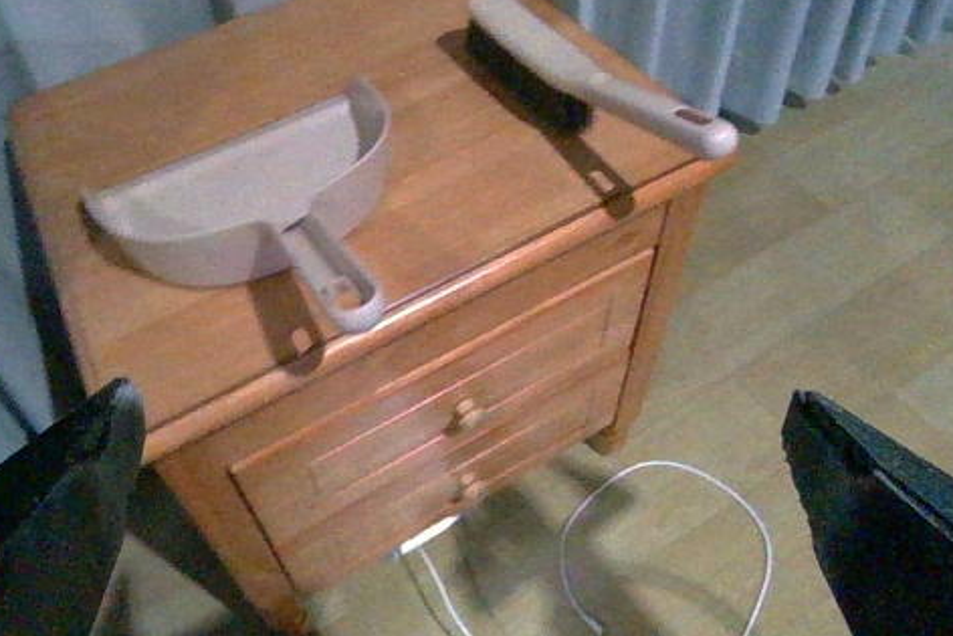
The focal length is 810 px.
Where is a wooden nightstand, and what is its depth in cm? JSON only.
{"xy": [523, 249], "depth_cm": 53.7}
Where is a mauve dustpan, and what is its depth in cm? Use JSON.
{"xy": [299, 178], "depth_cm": 60.1}
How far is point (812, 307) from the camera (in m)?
1.070
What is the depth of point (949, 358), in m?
1.002
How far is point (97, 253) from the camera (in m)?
0.571
